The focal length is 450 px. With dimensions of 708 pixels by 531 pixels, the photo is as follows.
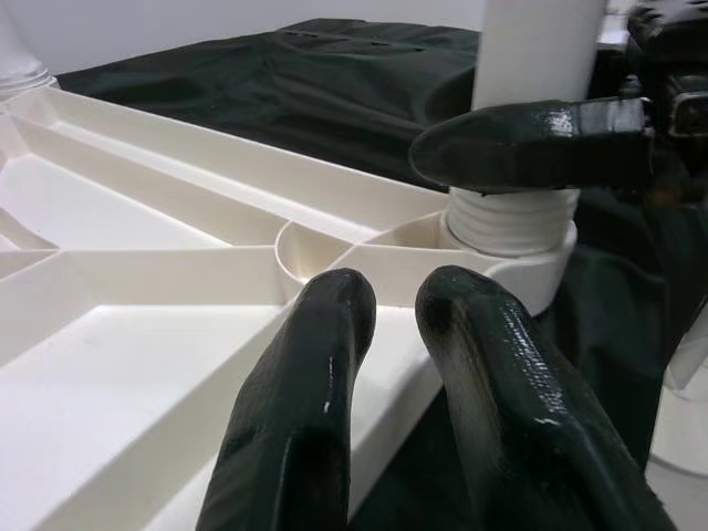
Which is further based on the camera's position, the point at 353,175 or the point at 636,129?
the point at 353,175

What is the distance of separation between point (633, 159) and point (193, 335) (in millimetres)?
178

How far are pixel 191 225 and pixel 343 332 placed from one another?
0.693ft

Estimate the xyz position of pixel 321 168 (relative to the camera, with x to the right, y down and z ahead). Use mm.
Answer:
(-21, -54, 254)

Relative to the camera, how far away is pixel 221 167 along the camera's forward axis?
30.2 centimetres

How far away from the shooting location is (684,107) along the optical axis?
126 mm

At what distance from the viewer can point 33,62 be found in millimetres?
409

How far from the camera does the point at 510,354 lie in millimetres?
64

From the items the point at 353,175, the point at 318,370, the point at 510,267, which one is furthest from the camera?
the point at 353,175

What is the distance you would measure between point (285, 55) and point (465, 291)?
52.8 centimetres

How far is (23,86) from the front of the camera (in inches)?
15.53

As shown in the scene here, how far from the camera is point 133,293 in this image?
0.704 feet

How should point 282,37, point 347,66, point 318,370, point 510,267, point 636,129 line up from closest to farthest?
point 318,370 → point 636,129 → point 510,267 → point 347,66 → point 282,37

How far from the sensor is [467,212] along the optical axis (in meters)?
0.18

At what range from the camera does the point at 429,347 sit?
9.5cm

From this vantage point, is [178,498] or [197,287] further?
[197,287]

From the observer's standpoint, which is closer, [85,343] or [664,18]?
[664,18]

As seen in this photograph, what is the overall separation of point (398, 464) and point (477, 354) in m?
0.09

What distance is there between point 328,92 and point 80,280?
0.923ft

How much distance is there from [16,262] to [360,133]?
0.23 m

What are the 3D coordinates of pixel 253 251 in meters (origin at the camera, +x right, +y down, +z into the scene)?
(-0.047, -0.005, 0.200)

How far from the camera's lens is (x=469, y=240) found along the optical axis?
0.619 ft

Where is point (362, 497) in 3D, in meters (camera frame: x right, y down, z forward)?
(0.001, 0.071, 0.135)
